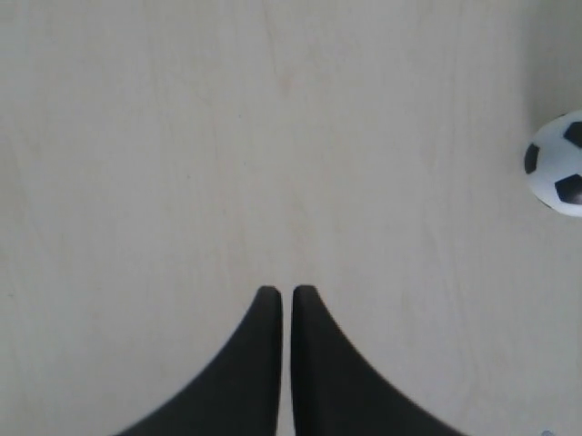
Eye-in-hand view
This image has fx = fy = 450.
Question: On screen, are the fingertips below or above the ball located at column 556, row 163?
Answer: The fingertips appear below the ball located at column 556, row 163 in the picture.

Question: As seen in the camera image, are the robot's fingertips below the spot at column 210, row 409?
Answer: No.

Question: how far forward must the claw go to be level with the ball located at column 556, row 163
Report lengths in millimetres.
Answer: That'd be 37 mm.

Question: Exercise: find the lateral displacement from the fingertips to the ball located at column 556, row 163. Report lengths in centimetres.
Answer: I'd say 8.7 cm to the right.

